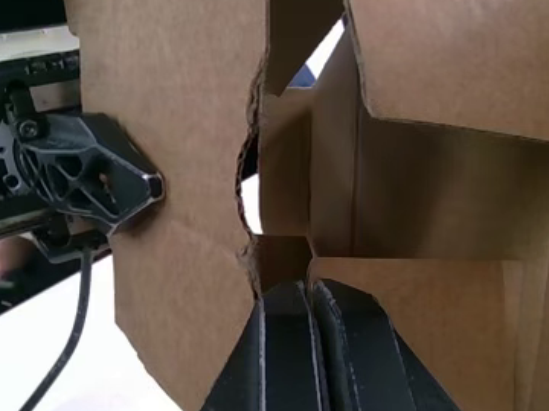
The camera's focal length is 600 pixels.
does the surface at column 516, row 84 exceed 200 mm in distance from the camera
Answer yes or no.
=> no
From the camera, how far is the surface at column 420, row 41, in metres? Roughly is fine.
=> 0.09 m
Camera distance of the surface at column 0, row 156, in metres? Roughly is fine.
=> 0.18 m
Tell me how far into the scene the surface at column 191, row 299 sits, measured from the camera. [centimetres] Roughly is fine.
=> 12 cm
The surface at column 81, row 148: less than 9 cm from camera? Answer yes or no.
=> no
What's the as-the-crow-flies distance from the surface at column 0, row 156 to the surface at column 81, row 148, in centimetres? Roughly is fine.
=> 6 cm
